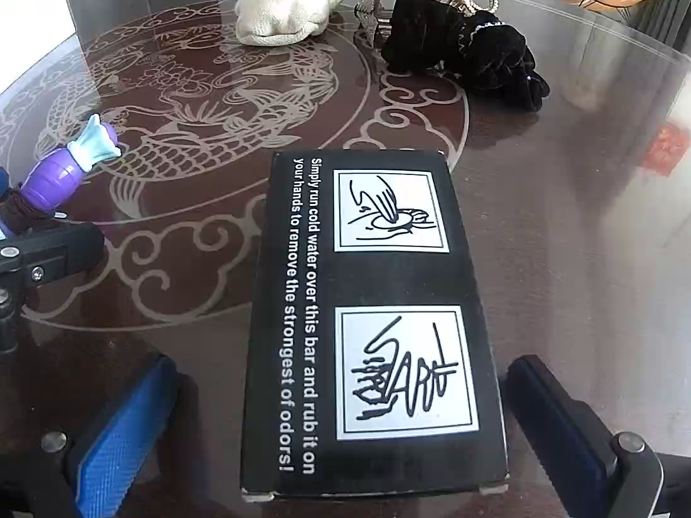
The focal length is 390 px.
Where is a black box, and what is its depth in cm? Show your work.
Pixel: (371, 318)
Opposite edges: (251, 326), (483, 317)
Size in the image = √((483 - 251)² + (326 - 317)²) = 232 px
Physical size ≈ 5.4 cm
Depth = focal length × physical size / size in the image = 390 × 5.4 / 232 = 9.1 cm
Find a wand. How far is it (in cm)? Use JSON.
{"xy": [65, 173], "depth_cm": 13.5}
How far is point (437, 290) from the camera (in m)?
0.09
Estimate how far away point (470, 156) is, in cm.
17.1
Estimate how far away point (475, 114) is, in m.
0.19
